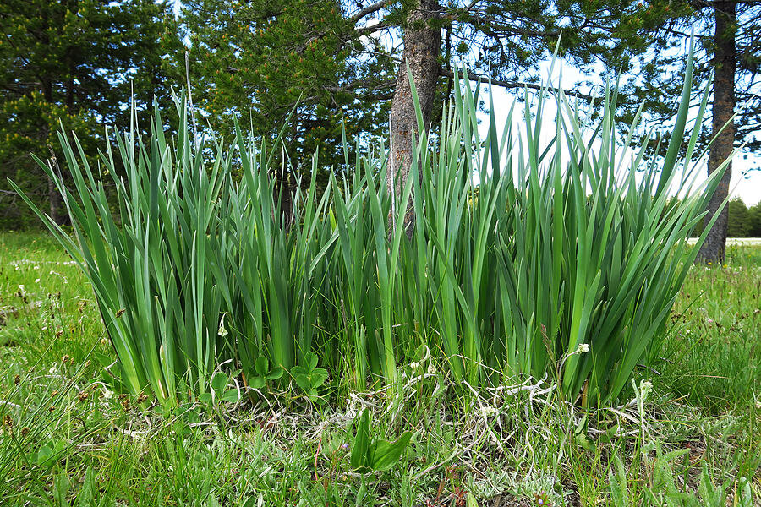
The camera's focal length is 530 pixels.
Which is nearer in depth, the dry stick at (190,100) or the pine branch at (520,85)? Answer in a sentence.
The dry stick is closer to the camera.

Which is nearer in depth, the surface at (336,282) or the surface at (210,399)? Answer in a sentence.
The surface at (210,399) is closer to the camera.

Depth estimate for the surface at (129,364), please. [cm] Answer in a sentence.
I'd say 77.6 cm.

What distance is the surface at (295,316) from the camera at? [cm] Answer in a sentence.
The camera is 79.2 cm from the surface at (295,316).

